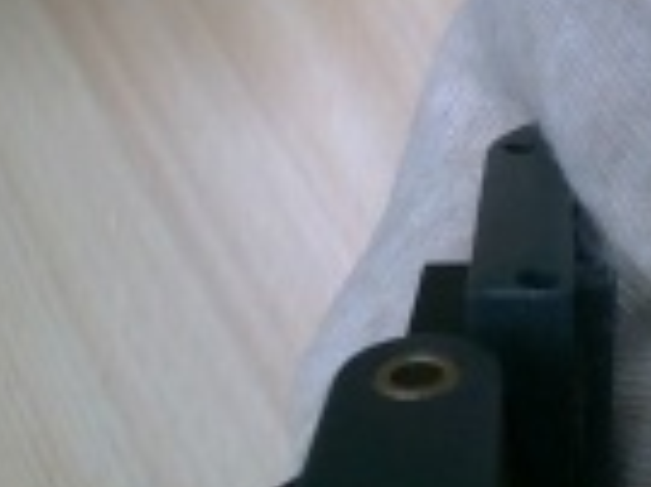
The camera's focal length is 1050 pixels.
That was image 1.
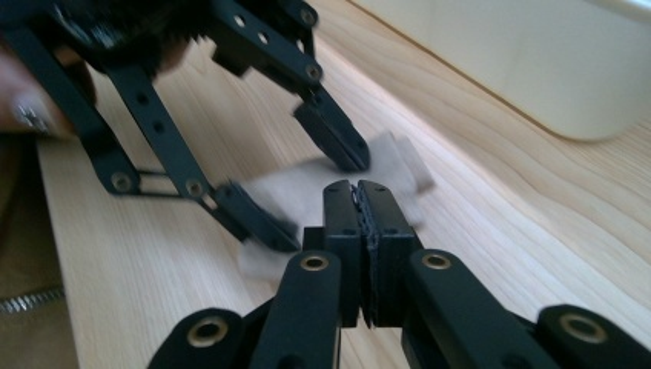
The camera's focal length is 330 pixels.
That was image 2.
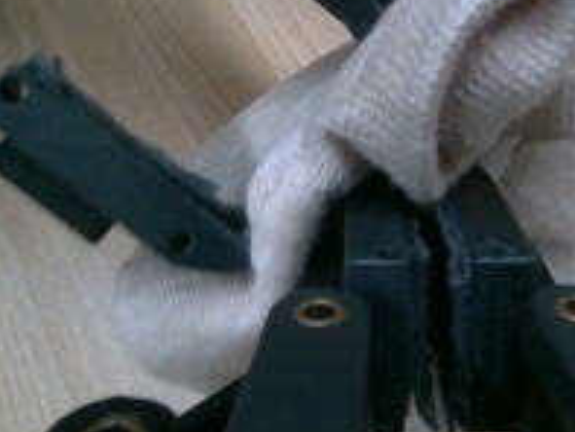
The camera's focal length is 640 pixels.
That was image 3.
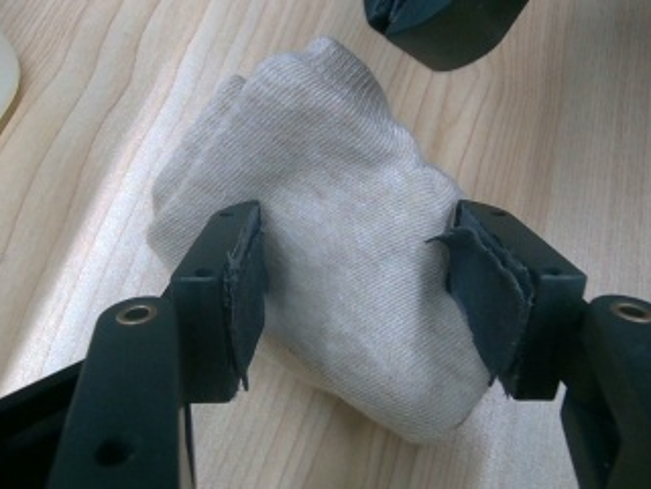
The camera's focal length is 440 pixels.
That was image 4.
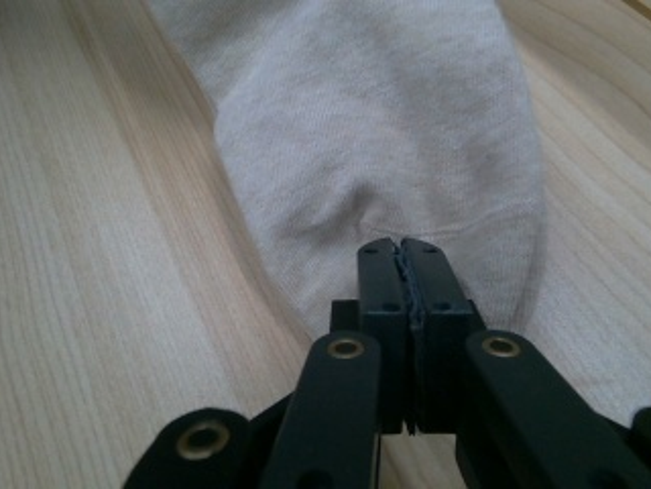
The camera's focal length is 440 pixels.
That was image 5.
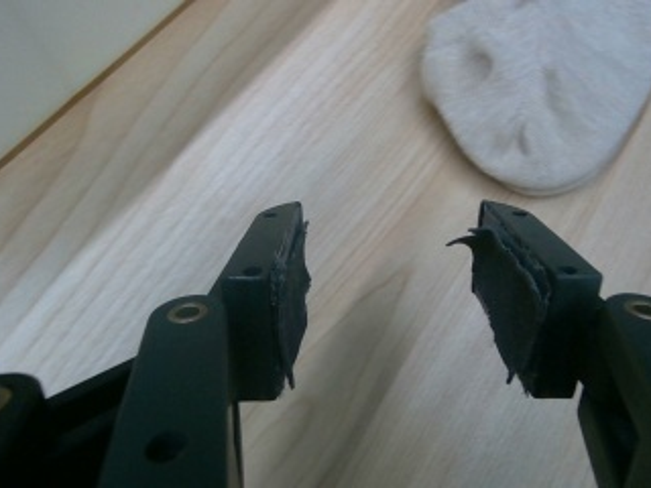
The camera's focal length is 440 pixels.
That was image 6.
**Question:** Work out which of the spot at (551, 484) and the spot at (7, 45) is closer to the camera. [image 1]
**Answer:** The spot at (551, 484)

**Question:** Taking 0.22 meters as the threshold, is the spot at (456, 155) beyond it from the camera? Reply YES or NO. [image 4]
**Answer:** NO

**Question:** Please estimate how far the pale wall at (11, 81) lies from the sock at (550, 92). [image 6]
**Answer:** 0.176 meters

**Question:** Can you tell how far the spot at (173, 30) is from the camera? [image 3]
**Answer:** 0.161 meters

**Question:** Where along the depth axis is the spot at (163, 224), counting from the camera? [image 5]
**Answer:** 0.135 meters

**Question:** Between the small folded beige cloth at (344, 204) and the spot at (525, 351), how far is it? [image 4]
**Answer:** 0.045 meters

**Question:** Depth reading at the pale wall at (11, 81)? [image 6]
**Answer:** 0.134 meters

